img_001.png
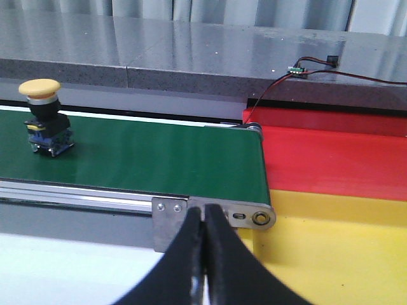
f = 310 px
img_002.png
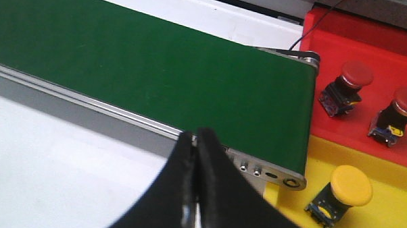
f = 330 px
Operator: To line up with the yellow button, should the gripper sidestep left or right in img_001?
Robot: left
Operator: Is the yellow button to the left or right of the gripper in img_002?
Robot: right
